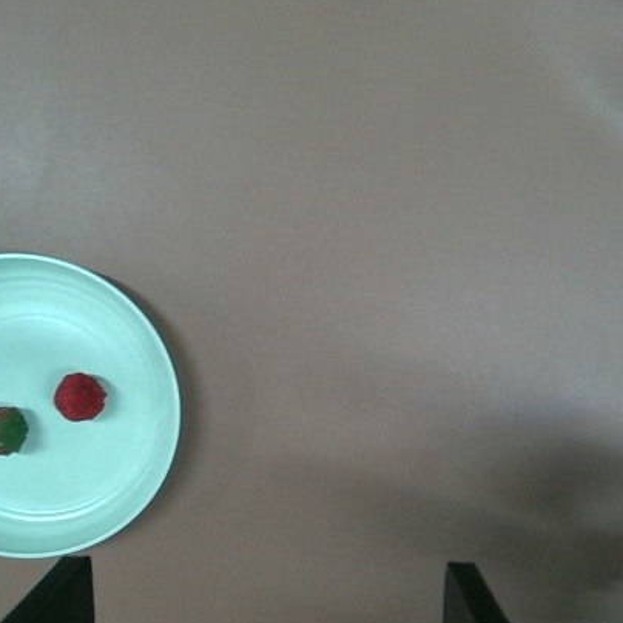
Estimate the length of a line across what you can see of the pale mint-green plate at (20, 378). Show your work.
Physical size ~ 19.7 cm
Edge pixels: (20, 255), (20, 555)
Size in the image = 555 - 255 = 300 px
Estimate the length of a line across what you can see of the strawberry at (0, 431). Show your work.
Physical size ~ 2.9 cm
Edge pixels: (0, 407), (0, 454)
Size in the image = 454 - 407 = 47 px
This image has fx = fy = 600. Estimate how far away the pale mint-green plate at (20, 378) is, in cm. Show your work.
Depth = focal length * physical size / size in the image = 600 * 19.7 / 300 = 39.4 cm
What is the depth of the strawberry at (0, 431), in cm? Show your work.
Depth = focal length * physical size / size in the image = 600 * 2.9 / 47 = 37.0 cm
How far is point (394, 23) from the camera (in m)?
0.391
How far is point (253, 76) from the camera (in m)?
0.388
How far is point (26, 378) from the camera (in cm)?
39.8
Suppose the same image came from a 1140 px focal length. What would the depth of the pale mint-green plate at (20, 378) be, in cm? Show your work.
Depth = focal length * physical size / size in the image = 1140 * 19.7 / 300 = 74.9 cm
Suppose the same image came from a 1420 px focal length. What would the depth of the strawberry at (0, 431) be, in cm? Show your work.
Depth = focal length * physical size / size in the image = 1420 * 2.9 / 47 = 87.6 cm
